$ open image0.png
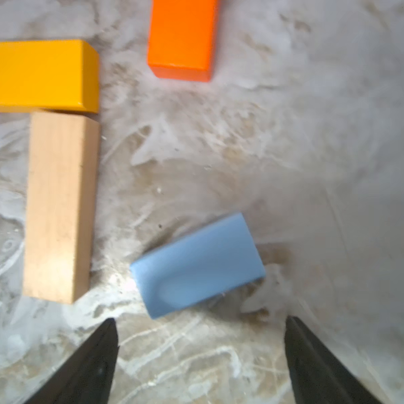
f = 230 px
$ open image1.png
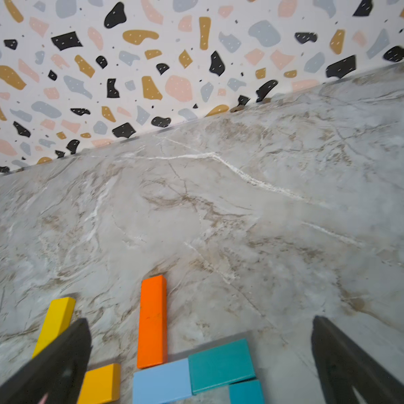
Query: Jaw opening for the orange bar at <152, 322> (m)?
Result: Around 0.033 m.
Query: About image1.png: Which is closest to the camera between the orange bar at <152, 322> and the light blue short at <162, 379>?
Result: The light blue short.
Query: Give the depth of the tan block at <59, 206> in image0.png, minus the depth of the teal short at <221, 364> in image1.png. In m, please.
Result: -0.102 m.
